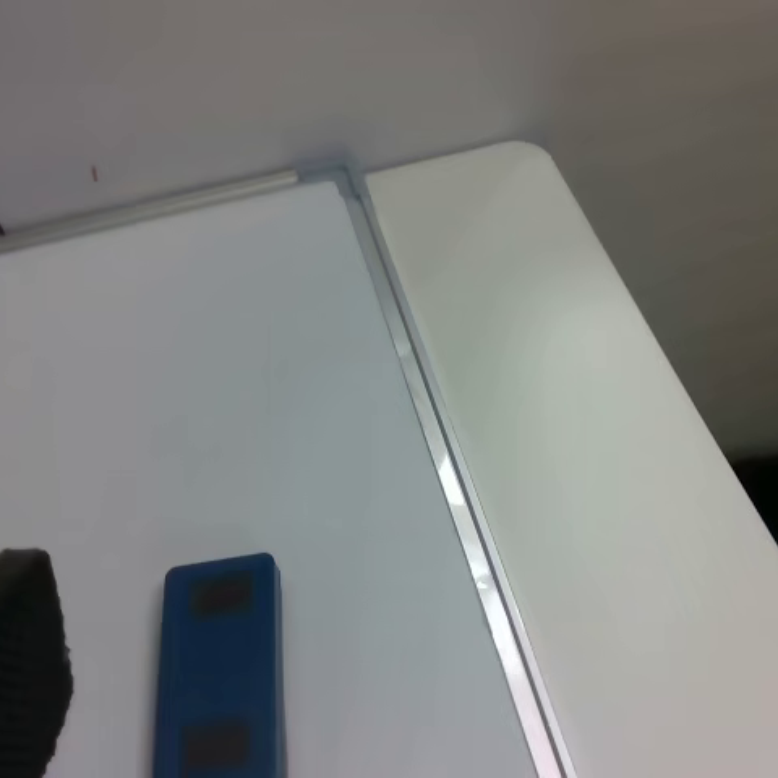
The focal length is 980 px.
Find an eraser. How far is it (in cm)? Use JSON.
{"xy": [222, 671], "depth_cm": 45.3}
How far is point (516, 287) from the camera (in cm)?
65.8
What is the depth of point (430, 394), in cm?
59.0
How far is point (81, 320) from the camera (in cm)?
63.6
